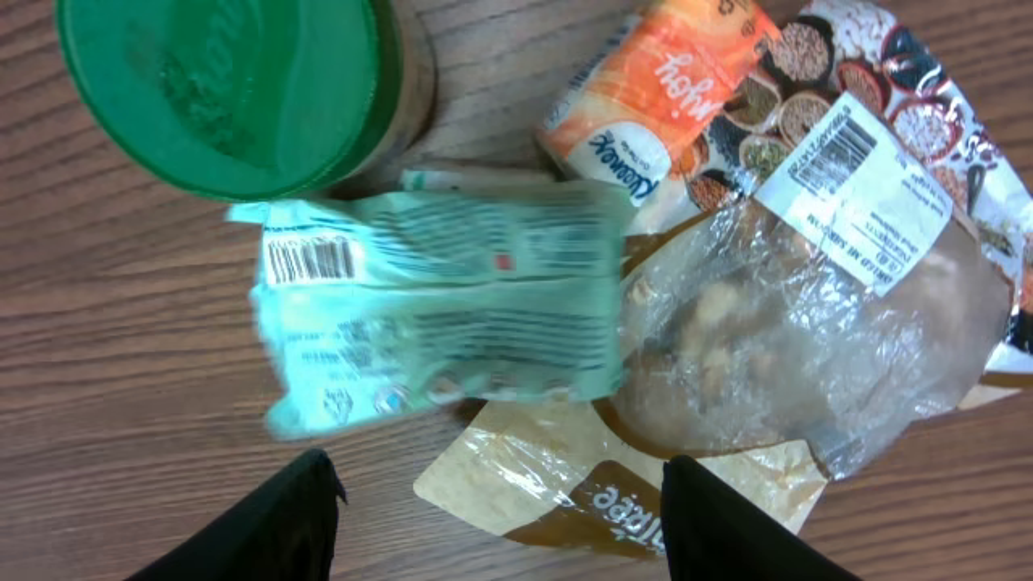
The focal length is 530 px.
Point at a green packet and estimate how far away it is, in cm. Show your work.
Position in the image: (436, 296)
Edge pixels: (428, 192), (450, 400)
Size in the image = √((450 - 428)² + (400 - 192)²) = 209 px
Actual size ≈ 6.0 cm
Distance = focal length · actual size / size in the image = 530 · 6.0 / 209 = 15.2 cm
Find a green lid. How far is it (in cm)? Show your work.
Position in the image: (238, 89)
Edge pixels: (86, 100), (397, 100)
Size in the image = 397 - 86 = 311 px
Actual size ≈ 6.4 cm
Distance = focal length · actual size / size in the image = 530 · 6.4 / 311 = 10.9 cm
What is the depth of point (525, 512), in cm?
19.6
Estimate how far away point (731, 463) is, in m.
0.19
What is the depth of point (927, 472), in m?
0.24
